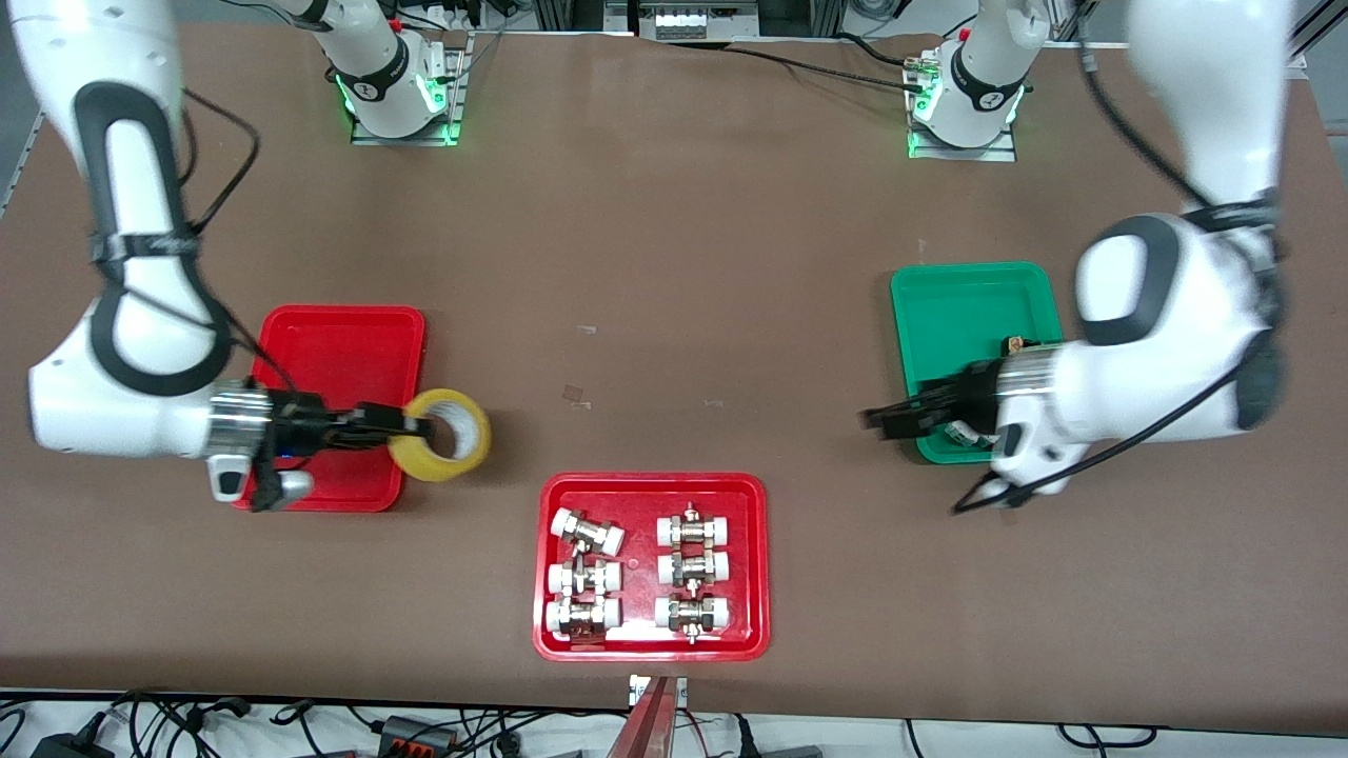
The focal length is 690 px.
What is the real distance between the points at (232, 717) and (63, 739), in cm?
23.7
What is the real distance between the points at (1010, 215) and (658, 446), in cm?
74.6
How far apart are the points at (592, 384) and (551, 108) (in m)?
0.556
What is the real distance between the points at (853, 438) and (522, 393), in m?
0.533
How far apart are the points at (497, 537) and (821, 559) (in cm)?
48.9
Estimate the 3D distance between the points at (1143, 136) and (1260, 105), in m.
0.856
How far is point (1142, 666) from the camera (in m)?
0.980
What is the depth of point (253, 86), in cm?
131.0
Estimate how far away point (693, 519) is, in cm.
101.2
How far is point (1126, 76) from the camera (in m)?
1.314
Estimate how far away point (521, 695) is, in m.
0.966
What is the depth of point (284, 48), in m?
1.335
